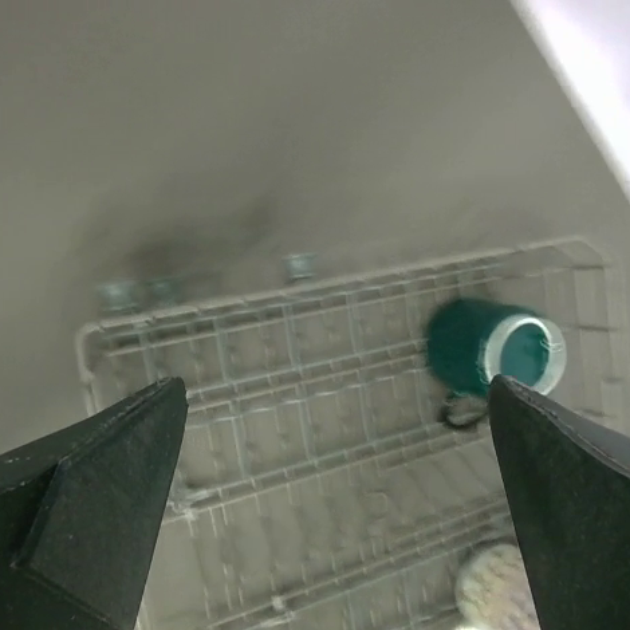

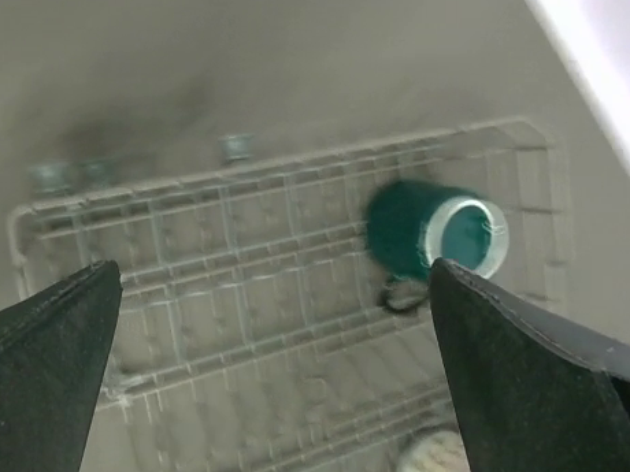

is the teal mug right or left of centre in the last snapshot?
Right

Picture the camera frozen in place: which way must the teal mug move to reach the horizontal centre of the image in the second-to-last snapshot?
Left

